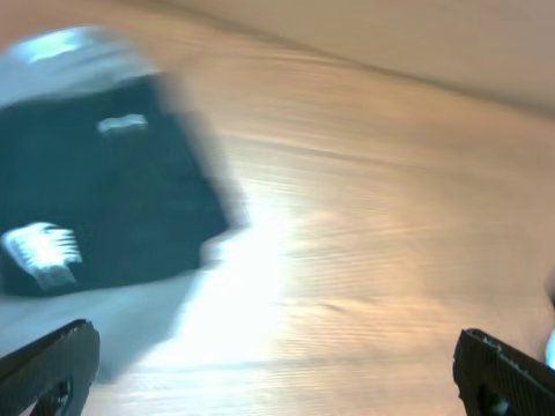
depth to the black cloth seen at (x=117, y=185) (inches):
12.0
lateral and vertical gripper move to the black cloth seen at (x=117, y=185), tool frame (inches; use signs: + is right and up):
[-5.2, -1.8]
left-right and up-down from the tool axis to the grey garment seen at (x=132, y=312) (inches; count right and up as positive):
[-5.2, -6.4]
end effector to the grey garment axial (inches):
7.6
